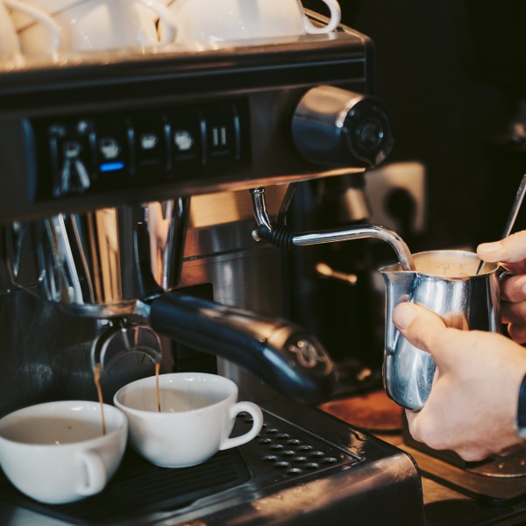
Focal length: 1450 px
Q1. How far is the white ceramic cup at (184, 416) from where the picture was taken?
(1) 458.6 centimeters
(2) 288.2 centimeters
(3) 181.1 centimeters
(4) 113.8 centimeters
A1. (4)

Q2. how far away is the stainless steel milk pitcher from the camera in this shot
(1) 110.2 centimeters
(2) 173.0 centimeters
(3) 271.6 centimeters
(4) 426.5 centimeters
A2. (1)

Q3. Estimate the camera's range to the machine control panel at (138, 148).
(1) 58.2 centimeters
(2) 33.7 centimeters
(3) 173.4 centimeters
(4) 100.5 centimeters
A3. (4)

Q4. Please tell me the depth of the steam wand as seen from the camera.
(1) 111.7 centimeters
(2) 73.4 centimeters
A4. (1)

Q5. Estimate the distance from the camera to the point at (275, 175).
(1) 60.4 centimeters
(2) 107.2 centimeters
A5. (2)

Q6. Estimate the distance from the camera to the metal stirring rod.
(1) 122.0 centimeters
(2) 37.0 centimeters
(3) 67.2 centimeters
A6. (1)

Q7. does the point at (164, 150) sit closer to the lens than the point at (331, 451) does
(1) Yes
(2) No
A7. (1)

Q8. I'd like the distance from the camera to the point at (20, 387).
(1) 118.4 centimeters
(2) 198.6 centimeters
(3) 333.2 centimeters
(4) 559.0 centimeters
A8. (1)

